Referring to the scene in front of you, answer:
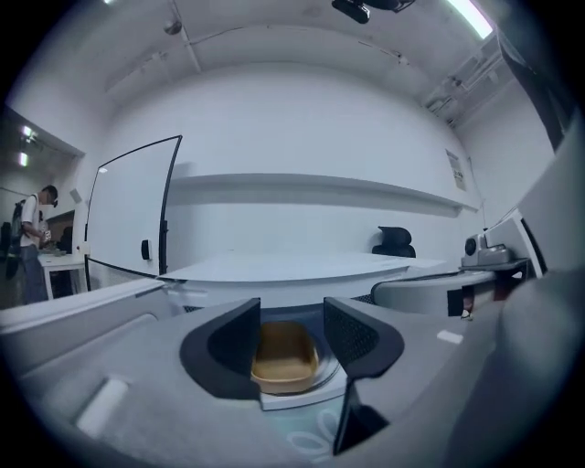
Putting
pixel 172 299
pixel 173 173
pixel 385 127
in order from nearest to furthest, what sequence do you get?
pixel 172 299, pixel 173 173, pixel 385 127

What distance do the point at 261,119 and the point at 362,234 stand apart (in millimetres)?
1208

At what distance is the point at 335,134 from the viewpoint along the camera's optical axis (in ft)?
3.066

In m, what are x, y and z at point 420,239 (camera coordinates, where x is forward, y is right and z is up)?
(1.054, 1.223, -0.067)

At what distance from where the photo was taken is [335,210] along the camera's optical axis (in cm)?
100.4

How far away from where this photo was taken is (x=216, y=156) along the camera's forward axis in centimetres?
83.8

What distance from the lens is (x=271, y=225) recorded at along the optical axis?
960 millimetres

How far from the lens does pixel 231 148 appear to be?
2.801ft

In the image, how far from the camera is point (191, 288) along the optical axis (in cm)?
13.0

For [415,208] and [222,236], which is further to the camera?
[415,208]

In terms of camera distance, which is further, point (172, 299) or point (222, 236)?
point (222, 236)

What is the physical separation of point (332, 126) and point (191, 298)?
1.316 meters

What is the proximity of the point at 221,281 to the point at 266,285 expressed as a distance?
5.1 cm

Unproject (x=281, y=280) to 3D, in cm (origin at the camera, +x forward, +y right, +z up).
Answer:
(15.1, -1.3, -5.5)

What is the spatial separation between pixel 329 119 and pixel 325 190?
63.8cm

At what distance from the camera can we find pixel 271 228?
3.144ft

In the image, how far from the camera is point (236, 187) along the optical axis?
37.87 inches

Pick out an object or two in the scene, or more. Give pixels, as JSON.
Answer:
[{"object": "food container", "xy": [285, 357]}]
